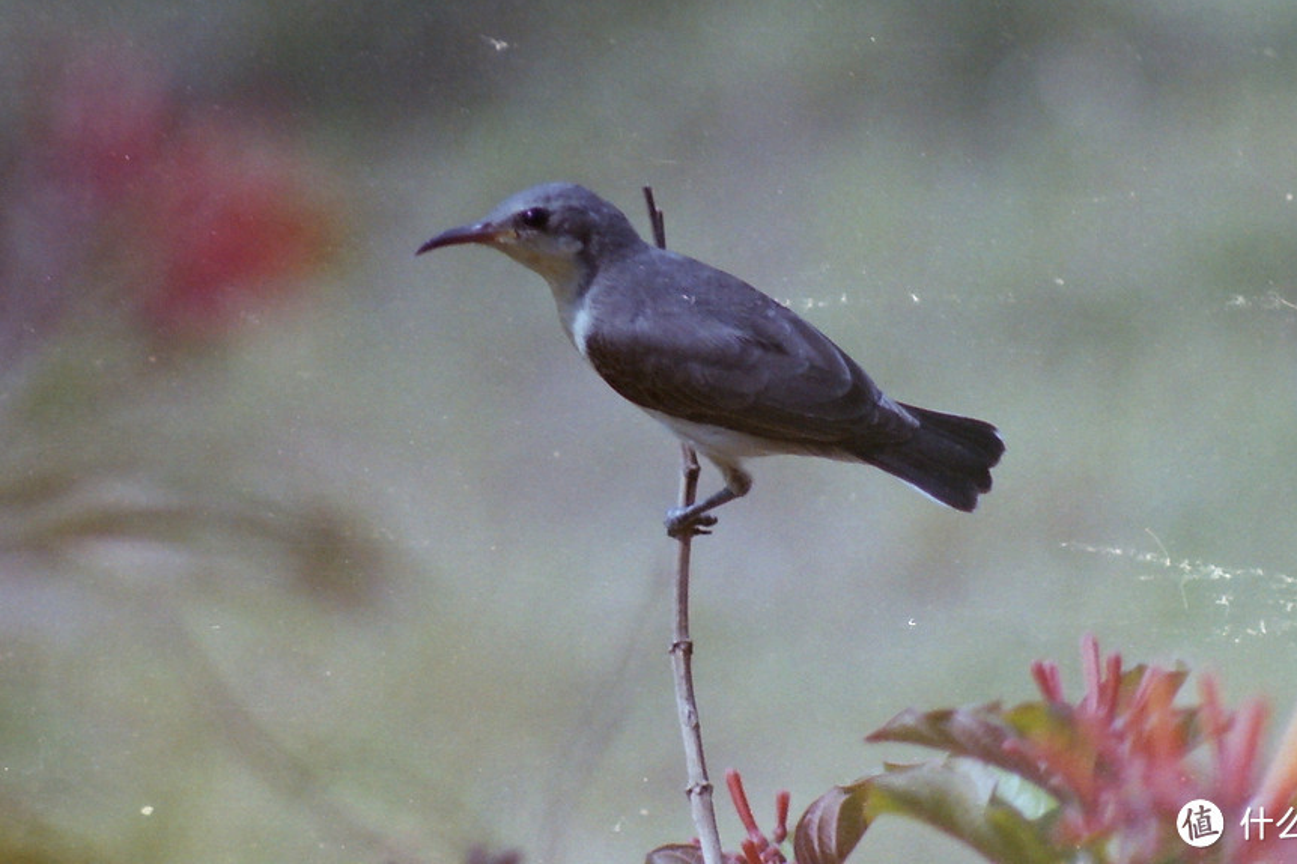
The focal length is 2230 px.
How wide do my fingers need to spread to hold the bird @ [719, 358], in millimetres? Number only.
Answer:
39
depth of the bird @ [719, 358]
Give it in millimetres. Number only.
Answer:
340
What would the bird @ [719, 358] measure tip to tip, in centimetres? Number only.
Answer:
9.0
